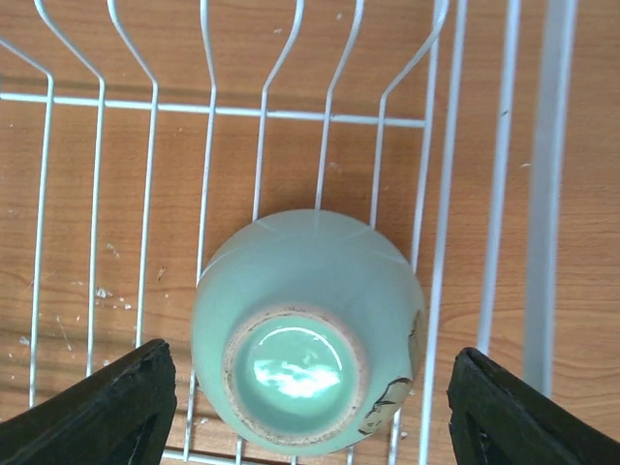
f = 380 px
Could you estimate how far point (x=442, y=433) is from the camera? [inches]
Point (x=442, y=433) is at a depth of 7.9 inches.
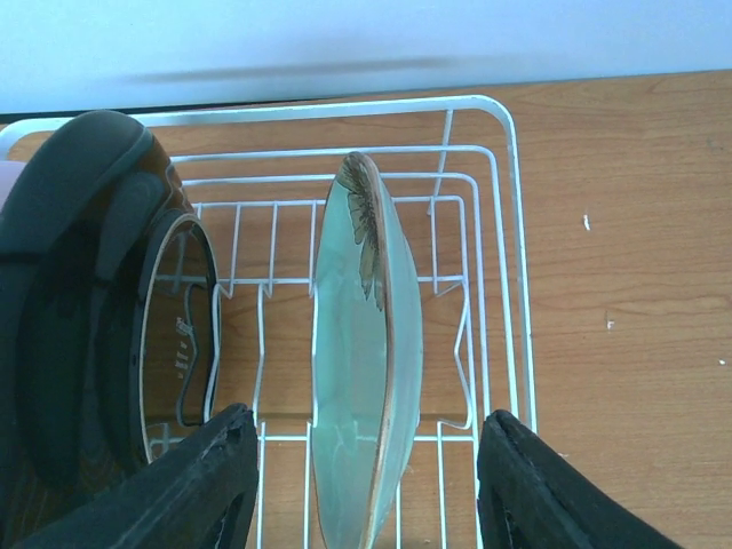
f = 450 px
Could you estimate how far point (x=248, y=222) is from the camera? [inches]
Point (x=248, y=222) is at a depth of 14.4 inches.
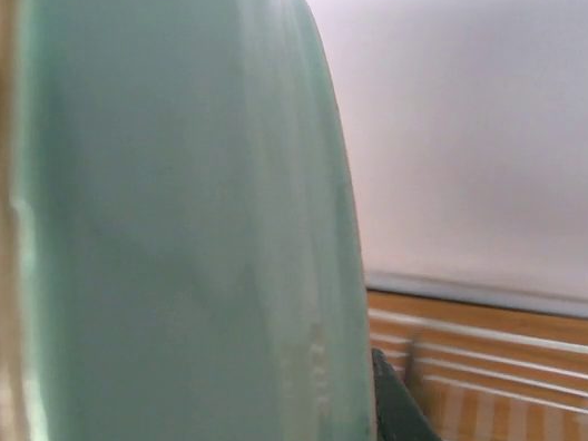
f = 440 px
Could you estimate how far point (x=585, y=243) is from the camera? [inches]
Point (x=585, y=243) is at a depth of 15.7 inches.
